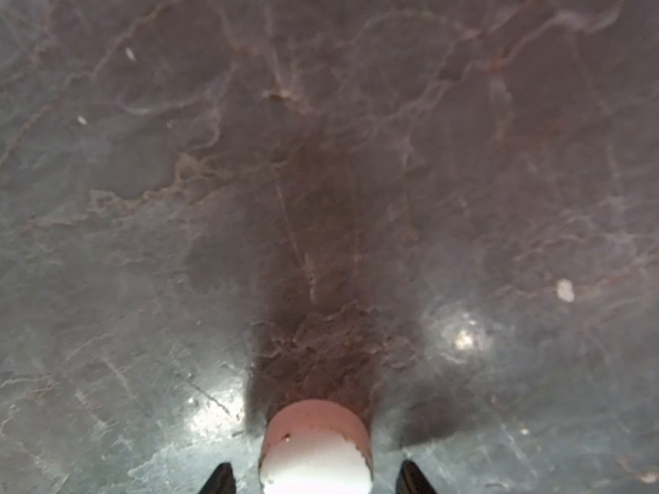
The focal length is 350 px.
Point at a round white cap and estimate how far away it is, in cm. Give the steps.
Location: (315, 485)
Endpoints: (258, 462), (372, 462)
Apparent size = 372 - 258 = 114 px
True size ≈ 3.0 cm
Distance from the camera = focal length · true size / apparent size = 350 · 3.0 / 114 = 9.2 cm
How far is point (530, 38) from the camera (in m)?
0.072
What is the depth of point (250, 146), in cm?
8.2
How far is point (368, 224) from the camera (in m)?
0.086
